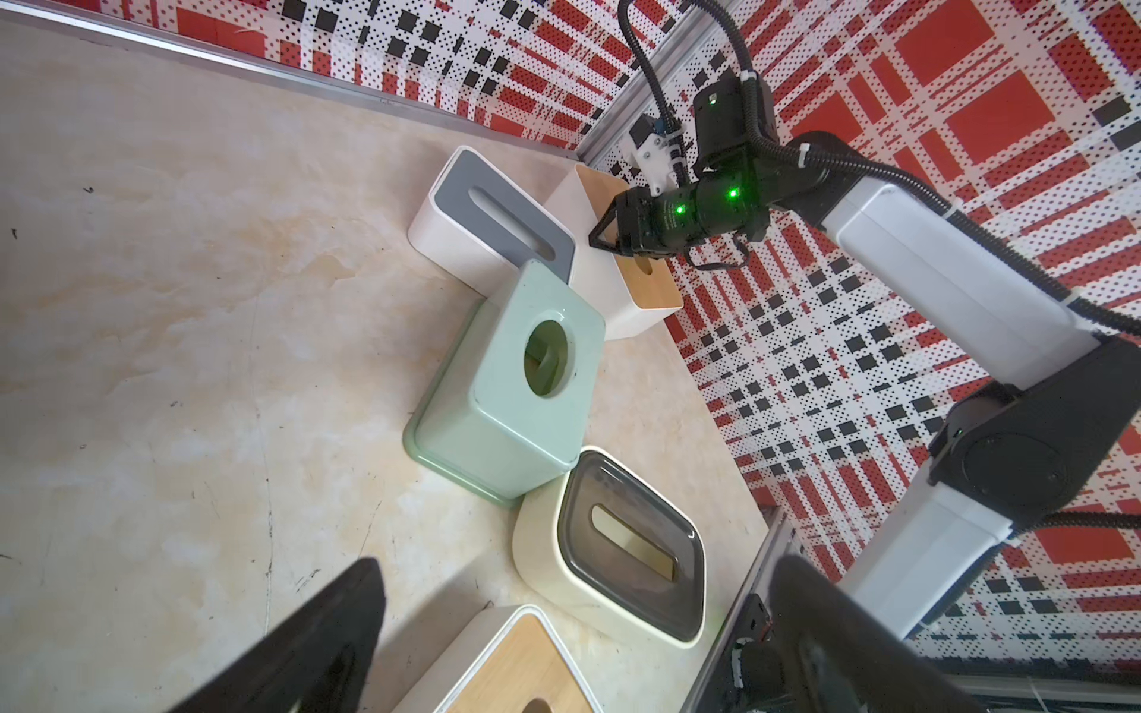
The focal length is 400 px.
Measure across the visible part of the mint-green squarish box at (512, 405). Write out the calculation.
True span ≈ 20.2 cm
Edges: (467, 487), (576, 293)
Span in pixels = √((576 - 467)² + (487 - 293)²) = 223 px
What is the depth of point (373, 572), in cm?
9.2
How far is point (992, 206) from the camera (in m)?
0.492
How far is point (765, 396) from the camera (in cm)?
70.6
